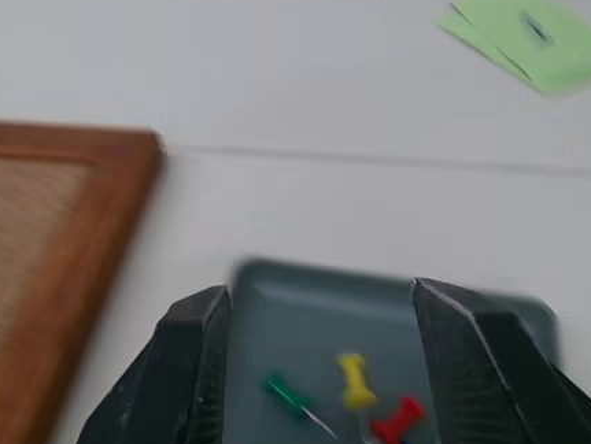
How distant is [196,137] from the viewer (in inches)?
8.45

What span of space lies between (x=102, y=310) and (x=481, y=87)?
0.609ft

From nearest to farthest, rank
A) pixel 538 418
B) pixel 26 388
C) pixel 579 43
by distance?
pixel 538 418
pixel 26 388
pixel 579 43

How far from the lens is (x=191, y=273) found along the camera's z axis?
0.171 metres

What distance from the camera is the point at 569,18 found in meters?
0.279

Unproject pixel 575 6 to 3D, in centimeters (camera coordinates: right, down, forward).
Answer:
(14.5, -11.2, 28.7)

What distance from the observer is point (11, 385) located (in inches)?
5.13

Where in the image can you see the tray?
(536, 324)

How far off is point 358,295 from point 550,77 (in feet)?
0.510

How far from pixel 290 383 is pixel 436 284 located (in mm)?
60

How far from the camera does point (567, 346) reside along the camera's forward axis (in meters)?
0.154

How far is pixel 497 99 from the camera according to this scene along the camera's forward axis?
237mm

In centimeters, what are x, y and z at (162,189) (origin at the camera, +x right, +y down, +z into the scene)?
(-4.9, -1.2, 19.5)

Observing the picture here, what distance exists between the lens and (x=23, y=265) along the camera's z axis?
6.20 inches

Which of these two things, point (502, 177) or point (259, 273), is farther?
point (502, 177)

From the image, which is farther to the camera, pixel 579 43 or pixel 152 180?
pixel 579 43

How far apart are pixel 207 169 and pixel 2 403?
107mm

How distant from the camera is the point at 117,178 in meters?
0.178
